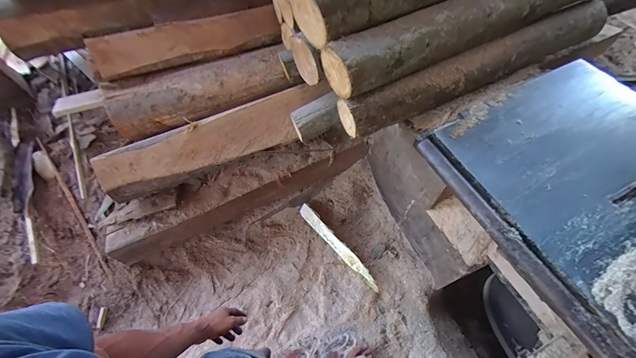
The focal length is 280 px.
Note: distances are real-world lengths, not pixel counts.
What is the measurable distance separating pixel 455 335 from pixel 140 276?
1501mm

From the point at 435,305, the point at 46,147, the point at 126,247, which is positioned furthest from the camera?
the point at 435,305

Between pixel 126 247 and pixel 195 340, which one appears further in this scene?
pixel 126 247

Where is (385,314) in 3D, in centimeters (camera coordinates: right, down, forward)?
(31.1, 62.1, 129.9)

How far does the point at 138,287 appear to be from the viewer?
1329 millimetres

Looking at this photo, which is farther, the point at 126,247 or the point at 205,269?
the point at 205,269

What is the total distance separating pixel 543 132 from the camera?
82.2cm

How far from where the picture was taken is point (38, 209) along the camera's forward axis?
1242 mm

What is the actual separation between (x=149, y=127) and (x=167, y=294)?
2.567ft

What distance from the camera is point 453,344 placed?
1.281m

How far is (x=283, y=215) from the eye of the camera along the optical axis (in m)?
1.505

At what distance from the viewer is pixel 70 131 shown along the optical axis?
1.277m

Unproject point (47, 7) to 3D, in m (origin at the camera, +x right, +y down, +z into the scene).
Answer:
(-1.030, -0.652, 1.081)

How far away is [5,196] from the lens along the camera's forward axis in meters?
1.225

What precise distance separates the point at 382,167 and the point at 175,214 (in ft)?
3.172

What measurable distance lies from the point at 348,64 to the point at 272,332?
3.804 feet

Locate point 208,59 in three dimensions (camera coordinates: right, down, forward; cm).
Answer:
(-43.6, -47.8, 113.2)

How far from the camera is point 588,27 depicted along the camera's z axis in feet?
3.504

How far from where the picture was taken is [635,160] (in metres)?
0.759

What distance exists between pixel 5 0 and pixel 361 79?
156.9 centimetres

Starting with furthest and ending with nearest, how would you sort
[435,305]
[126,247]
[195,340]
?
[435,305], [126,247], [195,340]

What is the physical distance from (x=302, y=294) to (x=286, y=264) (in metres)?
0.168

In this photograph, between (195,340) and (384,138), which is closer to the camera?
(195,340)
